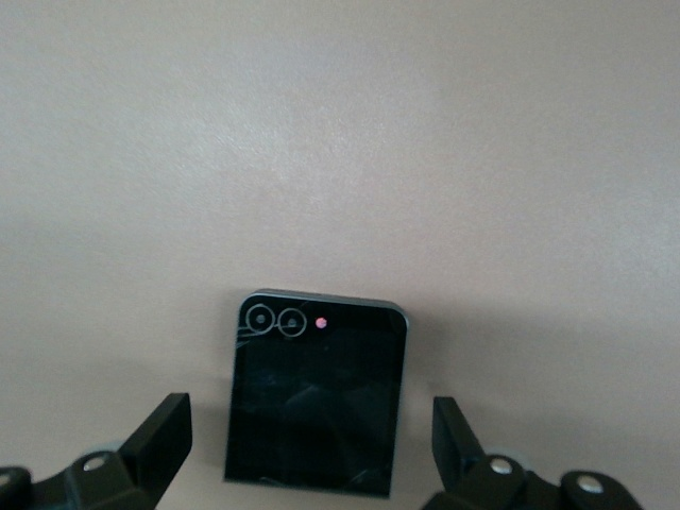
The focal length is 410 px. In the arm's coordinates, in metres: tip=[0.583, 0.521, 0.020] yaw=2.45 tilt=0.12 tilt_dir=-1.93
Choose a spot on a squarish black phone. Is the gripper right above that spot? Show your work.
Squarish black phone: pixel (317, 393)
Where the gripper would land: (318, 396)
Offset right in the image ≈ 0.000 m
Offset up in the image ≈ 0.001 m
Image right, in the arm's axes = (cos(yaw), sin(yaw)) = (cos(2.45), sin(2.45)) = (-0.770, 0.638)
Image up, in the arm's axes = (-sin(yaw), cos(yaw)) = (-0.638, -0.770)
Move = offset right × image right + offset up × image up = 0.000 × (-0.770, 0.638) + 0.001 × (-0.638, -0.770) = (-0.001, -0.001) m
New position = tip + move = (0.583, 0.521) + (-0.001, -0.001) = (0.582, 0.520) m
Length of the move = √((-0.001)² + (-0.001)²) = 0.001 m
Lined up (within 0.02 m)? 0.001 < 0.02, so yes
